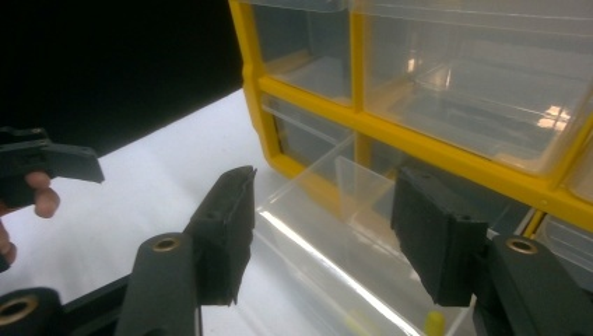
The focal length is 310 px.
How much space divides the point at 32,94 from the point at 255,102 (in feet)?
1.020

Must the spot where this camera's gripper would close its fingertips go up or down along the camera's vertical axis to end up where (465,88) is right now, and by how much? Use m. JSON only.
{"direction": "up", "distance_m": 0.048}

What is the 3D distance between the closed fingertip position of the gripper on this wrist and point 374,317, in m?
0.064

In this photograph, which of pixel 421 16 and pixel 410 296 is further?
pixel 410 296

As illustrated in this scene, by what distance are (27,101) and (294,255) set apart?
0.437 metres

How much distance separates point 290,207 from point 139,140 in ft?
1.208

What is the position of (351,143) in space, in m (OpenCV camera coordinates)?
(0.042, -0.018, 0.227)

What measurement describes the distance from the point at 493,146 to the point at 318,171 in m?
0.104

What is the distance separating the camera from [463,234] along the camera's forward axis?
7.0 cm

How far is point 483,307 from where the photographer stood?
6.8 centimetres

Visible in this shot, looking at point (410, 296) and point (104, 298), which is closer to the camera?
point (104, 298)

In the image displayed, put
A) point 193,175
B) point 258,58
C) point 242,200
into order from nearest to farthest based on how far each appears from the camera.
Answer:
point 242,200 < point 258,58 < point 193,175

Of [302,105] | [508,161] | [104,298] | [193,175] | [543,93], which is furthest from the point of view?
[193,175]

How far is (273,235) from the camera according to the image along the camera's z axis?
0.174 meters

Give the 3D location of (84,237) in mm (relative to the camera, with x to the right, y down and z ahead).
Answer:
(-232, 76, 331)

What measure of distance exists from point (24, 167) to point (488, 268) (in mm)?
268

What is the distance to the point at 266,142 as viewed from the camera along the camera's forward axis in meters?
0.342

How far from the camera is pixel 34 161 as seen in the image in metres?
0.209

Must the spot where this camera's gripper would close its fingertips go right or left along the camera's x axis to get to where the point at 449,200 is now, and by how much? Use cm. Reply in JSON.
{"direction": "right", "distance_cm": 3.0}

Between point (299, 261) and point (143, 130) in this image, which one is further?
point (143, 130)

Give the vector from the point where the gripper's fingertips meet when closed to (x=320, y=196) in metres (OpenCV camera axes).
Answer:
(0.010, 0.015, 0.115)

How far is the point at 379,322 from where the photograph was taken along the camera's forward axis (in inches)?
4.98

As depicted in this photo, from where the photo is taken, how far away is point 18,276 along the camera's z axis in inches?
11.88

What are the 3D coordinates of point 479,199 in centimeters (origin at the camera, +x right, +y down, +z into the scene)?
(11.1, 1.9, 18.4)

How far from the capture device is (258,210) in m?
0.183

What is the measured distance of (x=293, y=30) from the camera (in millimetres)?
239

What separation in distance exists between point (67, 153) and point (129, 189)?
18.8cm
